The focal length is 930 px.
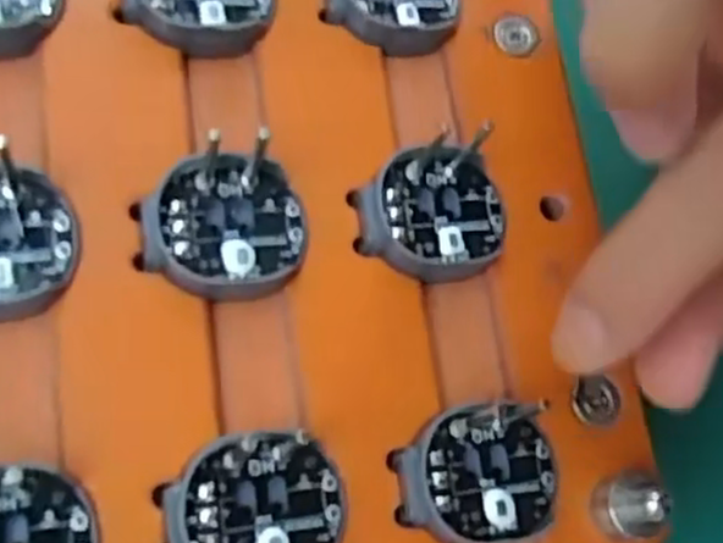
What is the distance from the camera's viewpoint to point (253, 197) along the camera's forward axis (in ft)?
0.569

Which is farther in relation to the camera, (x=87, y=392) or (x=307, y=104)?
(x=307, y=104)

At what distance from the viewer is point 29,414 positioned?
157 mm

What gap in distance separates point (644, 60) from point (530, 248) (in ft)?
0.213

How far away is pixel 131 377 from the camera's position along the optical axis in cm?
16.1

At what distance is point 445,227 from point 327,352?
0.109 feet

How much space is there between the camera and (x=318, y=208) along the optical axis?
0.179 metres

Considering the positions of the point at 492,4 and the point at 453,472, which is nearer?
the point at 453,472

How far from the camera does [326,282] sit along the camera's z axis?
17.5 cm

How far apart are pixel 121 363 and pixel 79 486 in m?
0.021

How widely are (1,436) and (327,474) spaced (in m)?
0.054

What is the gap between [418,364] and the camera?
0.174 metres

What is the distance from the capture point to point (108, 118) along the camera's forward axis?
174mm

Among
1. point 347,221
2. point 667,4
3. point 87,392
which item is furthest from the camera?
point 347,221

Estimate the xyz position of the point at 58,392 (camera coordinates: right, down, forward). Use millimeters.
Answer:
(-50, 20, 159)

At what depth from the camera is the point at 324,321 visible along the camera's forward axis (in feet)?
0.567

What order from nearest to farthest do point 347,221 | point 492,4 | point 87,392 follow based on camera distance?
point 87,392 < point 347,221 < point 492,4

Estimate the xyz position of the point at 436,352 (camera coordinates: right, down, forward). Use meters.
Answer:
(0.014, 0.015, 0.176)

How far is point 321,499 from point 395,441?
0.057ft

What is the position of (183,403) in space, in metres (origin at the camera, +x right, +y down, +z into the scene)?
(-0.030, 0.022, 0.162)

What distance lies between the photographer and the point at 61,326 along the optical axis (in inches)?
6.41

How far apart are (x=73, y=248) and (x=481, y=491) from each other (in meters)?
0.083

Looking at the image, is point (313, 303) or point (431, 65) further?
point (431, 65)
